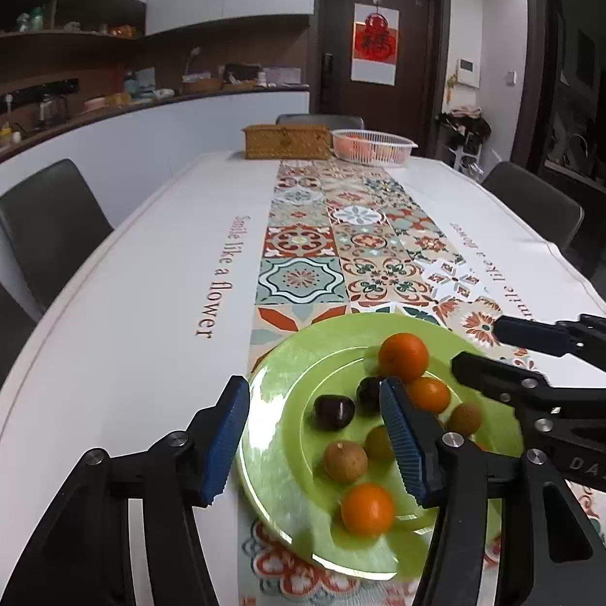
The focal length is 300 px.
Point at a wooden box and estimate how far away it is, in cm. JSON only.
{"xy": [265, 140], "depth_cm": 76.1}
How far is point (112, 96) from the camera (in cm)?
114.4
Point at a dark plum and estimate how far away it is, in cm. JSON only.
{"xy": [332, 411], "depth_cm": 18.8}
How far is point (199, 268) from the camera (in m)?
0.355
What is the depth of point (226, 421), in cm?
9.2
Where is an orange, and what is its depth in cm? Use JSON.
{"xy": [367, 505], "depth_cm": 13.2}
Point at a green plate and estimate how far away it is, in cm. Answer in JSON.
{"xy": [287, 486], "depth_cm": 15.8}
